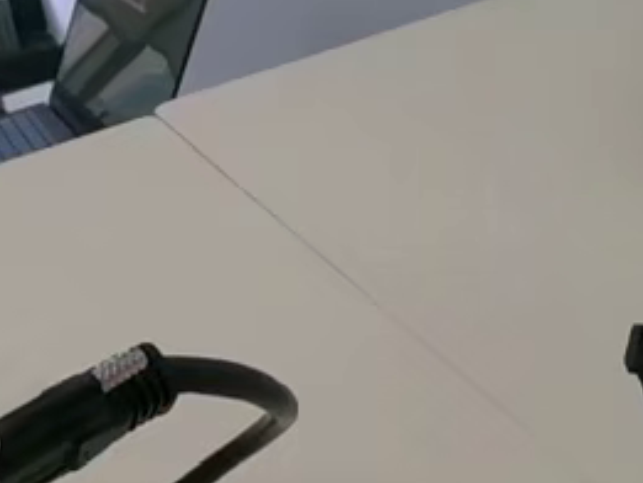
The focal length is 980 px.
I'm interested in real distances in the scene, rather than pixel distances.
* **range point (215,92) to point (287,331):** 32.0 centimeters
* **point (250,126) distance from viewpoint:** 66.8 centimeters
* **distant one of point (188,13), point (309,245):** Point (188,13)
* **point (70,75) distance from viewpoint:** 107.0 centimeters
* **depth to point (484,351):** 42.9 centimeters
* **Distance (point (484,351), point (188,13)):** 56.2 centimeters
* **point (215,92) vs point (287,331) closest:** Point (287,331)
